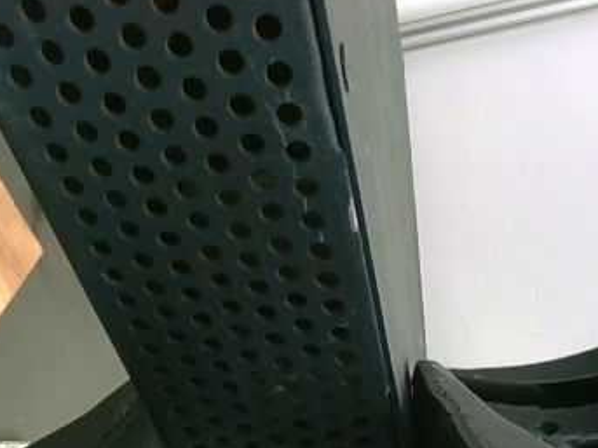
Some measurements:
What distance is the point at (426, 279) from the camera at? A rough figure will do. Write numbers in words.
Ninety-one centimetres

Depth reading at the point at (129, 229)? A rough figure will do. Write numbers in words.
Nine centimetres

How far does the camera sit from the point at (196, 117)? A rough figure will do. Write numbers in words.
Eight centimetres

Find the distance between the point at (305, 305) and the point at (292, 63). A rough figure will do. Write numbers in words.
Four centimetres

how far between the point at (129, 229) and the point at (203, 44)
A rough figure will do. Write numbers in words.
Three centimetres

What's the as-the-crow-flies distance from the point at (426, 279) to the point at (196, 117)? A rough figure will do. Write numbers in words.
Eighty-six centimetres

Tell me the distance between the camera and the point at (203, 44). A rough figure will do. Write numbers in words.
Eight centimetres

